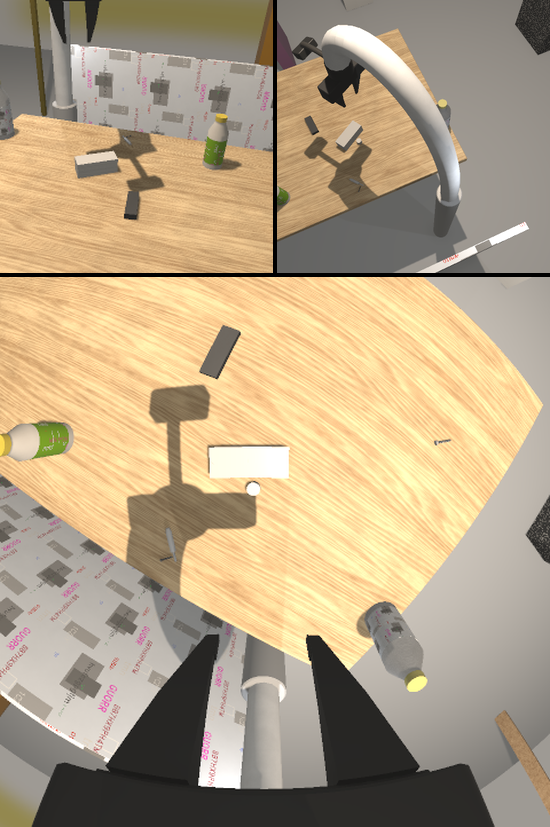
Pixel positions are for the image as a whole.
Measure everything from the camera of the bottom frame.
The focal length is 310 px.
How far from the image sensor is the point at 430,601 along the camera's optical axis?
156.4cm

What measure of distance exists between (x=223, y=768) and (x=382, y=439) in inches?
27.51

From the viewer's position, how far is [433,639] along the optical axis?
5.448 feet

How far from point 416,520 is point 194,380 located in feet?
1.324

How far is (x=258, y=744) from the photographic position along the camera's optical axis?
418 millimetres

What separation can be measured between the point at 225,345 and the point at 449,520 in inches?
17.48

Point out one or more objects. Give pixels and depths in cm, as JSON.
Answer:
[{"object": "block", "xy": [249, 462], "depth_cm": 39.8}, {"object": "cap", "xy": [253, 488], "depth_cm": 43.5}, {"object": "plug", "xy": [171, 543], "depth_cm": 47.0}, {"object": "bottle", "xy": [397, 645], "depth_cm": 41.2}]

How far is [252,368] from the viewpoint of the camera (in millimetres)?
388

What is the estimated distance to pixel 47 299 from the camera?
31.4 centimetres

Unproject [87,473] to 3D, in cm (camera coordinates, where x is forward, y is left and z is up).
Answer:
(43.5, 30.4, 12.8)

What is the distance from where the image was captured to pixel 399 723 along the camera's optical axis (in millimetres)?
1938

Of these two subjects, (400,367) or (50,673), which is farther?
(50,673)

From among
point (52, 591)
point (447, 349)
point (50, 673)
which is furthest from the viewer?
point (52, 591)

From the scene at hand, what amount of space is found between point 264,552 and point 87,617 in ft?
1.693

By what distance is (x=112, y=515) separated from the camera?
18.17 inches

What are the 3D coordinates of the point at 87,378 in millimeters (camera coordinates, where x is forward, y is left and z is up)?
(379, 295, 275)

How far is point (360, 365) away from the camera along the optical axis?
38.6 cm

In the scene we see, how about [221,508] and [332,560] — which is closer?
[221,508]
